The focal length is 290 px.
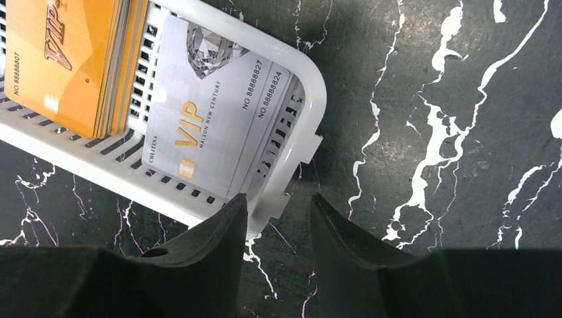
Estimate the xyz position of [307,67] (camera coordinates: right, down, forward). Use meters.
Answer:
(0.011, -0.038, 0.115)

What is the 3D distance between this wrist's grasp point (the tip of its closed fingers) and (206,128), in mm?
53

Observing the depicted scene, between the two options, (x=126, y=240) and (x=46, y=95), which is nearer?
(x=46, y=95)

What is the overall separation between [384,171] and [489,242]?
0.083 m

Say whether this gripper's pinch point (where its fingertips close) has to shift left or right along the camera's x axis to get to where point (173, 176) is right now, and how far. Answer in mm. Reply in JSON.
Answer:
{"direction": "left", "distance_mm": 61}

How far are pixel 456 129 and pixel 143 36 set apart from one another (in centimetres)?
17.8

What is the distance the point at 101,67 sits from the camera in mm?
147

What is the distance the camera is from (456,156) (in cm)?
16.1

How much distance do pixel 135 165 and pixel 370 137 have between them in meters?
0.140

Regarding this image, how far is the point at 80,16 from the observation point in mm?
138

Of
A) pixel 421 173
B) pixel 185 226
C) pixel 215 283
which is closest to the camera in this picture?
pixel 215 283

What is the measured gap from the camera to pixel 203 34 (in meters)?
0.132

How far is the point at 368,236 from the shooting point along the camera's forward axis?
0.089 m

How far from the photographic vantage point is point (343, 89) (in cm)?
15.6

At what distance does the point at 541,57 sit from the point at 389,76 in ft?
0.226

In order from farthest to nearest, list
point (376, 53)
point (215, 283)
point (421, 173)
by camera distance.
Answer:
1. point (421, 173)
2. point (376, 53)
3. point (215, 283)

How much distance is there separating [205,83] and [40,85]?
97 millimetres

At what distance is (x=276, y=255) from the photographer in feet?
0.693

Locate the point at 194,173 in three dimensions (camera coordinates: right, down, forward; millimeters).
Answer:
(-50, 6, 164)

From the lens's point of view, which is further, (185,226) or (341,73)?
(185,226)

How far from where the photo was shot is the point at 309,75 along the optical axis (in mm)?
116

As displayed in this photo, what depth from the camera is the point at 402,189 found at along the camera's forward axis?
6.86 inches

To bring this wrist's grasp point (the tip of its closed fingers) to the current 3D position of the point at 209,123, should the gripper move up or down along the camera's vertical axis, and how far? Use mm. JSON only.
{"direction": "up", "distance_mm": 39}

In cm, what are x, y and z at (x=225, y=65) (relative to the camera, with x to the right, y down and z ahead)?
(-2.7, -4.6, 13.6)

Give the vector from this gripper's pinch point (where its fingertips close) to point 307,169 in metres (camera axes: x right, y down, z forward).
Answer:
(0.018, -0.014, 0.030)

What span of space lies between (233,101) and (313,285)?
15.3cm
